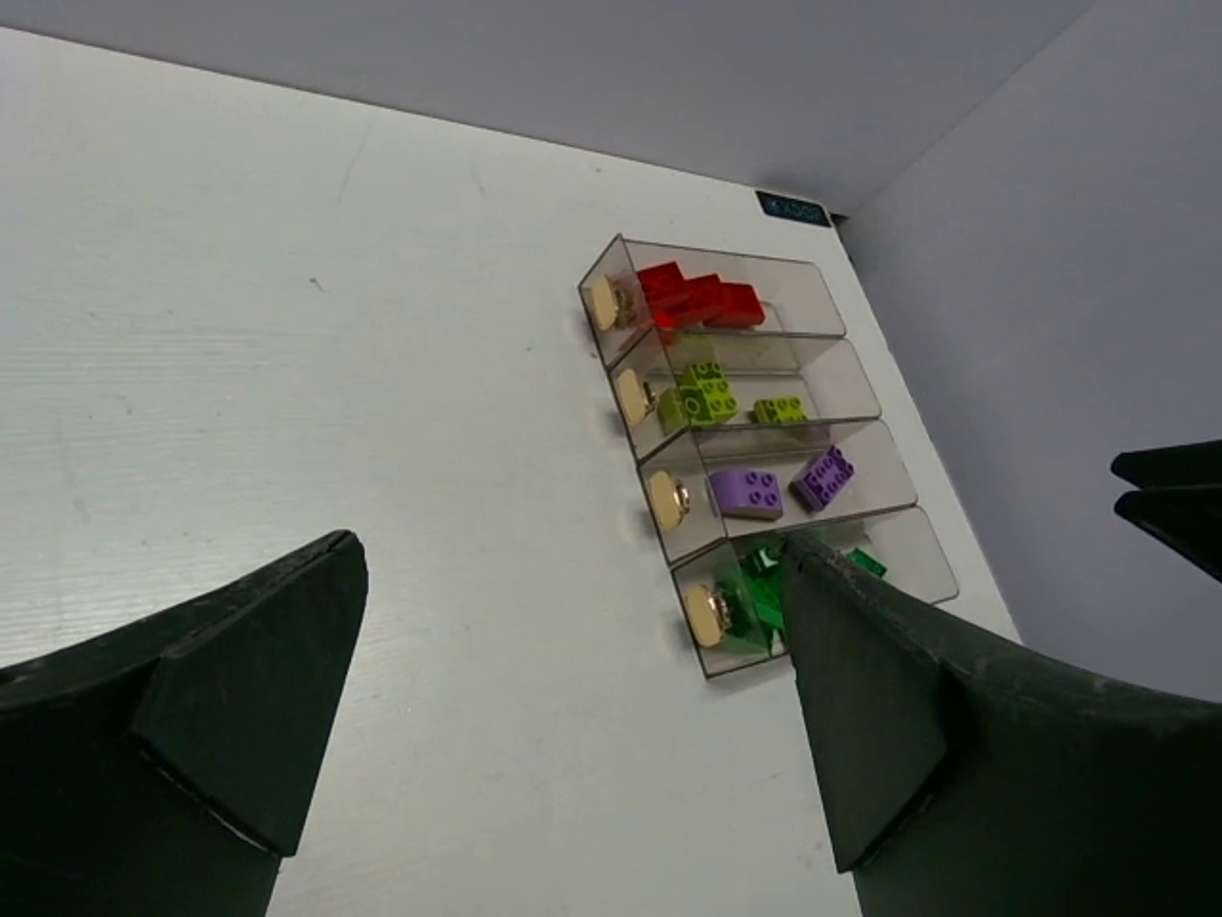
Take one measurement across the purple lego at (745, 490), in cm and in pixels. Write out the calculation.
Physical span ~ 3.6 cm
Opposite edges: (745, 469), (745, 516)
Span in pixels = 516 - 469 = 47 px
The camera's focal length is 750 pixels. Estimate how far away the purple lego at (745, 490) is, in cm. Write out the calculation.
Distance = focal length * physical span / span in pixels = 750 * 3.6 / 47 = 57.4 cm
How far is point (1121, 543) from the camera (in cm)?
68.6
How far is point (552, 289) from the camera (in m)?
0.586
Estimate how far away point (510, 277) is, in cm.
56.8
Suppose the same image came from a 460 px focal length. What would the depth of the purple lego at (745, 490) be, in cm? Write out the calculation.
Distance = focal length * physical span / span in pixels = 460 * 3.6 / 47 = 35.2 cm
